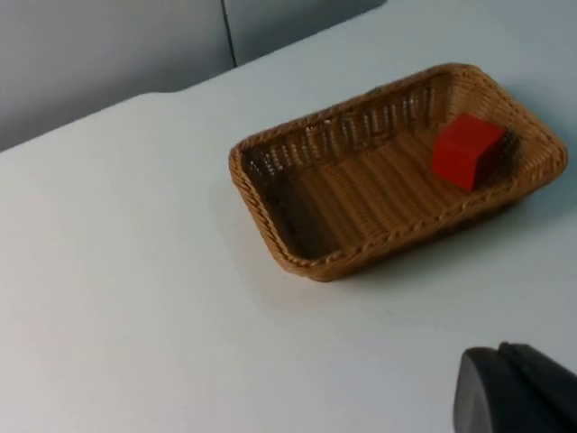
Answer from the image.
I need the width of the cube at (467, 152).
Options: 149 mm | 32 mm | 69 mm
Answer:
69 mm
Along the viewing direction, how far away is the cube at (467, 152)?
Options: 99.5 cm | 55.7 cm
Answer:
55.7 cm
